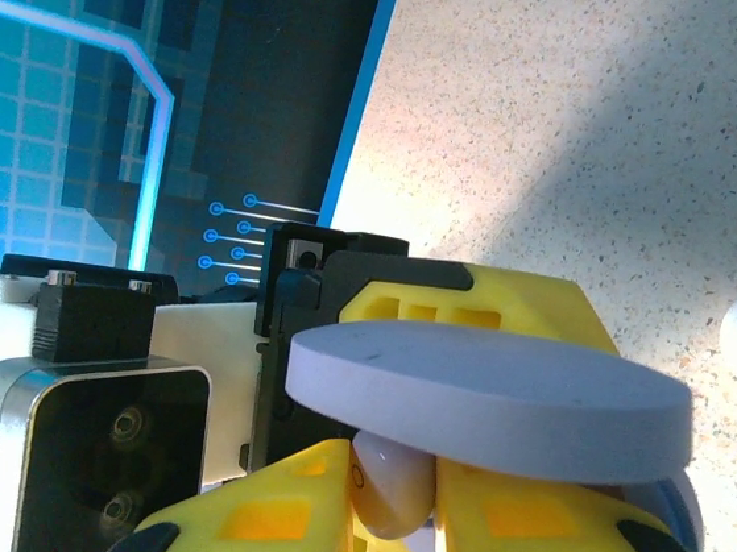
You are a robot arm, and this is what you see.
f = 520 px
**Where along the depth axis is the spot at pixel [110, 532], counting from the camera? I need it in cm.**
10.5

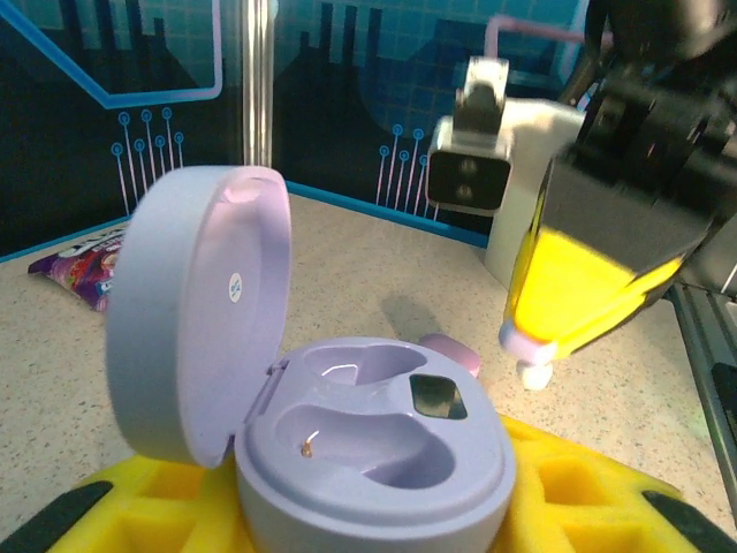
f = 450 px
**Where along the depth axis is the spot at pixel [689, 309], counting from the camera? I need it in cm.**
56.7

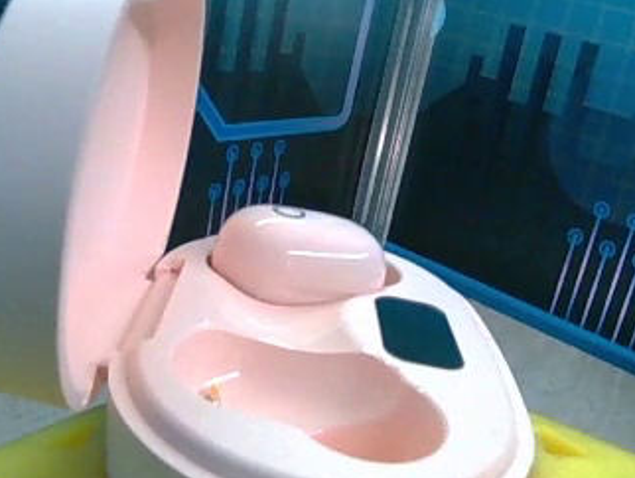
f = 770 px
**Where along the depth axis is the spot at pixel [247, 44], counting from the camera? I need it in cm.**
74.2

